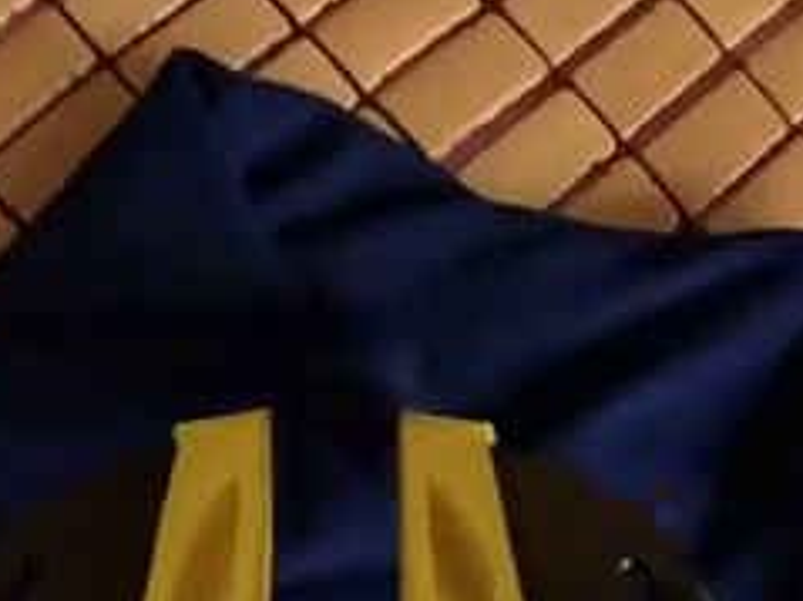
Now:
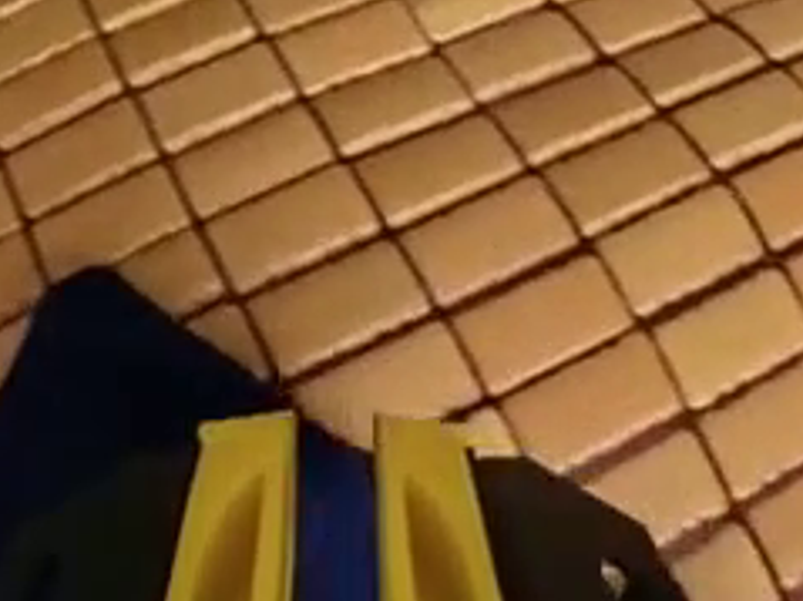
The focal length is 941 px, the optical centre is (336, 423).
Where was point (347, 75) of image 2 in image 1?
out of view
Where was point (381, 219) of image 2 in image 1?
out of view
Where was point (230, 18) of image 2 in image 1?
out of view
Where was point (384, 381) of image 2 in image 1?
out of view
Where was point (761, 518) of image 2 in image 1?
out of view
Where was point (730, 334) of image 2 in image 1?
out of view
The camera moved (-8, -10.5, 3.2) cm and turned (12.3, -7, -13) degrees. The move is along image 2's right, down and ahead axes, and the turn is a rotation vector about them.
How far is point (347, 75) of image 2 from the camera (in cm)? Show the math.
Same point in image 1: out of view, so can't triangulate
Depth by eye ≈ 24.7 cm
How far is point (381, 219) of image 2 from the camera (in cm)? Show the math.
Same point in image 1: out of view, so can't triangulate
Depth by eye ≈ 23.2 cm
